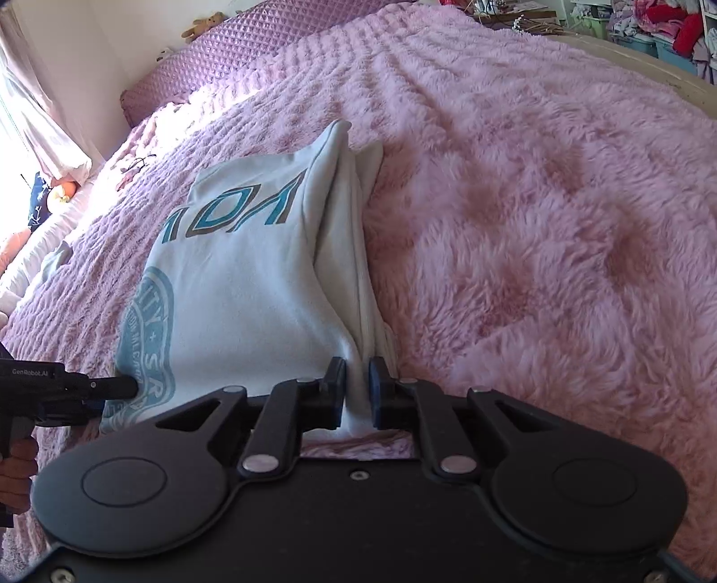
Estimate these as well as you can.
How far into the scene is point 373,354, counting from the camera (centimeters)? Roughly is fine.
Point 373,354 sits about 14 cm away.
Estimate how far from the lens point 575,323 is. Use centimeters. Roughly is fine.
11 cm from the camera.
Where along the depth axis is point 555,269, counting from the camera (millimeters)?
It's about 126 mm away.
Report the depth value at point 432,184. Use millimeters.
The camera is 208 mm from point 432,184.
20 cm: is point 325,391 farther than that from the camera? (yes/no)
No.
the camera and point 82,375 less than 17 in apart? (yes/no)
Yes.
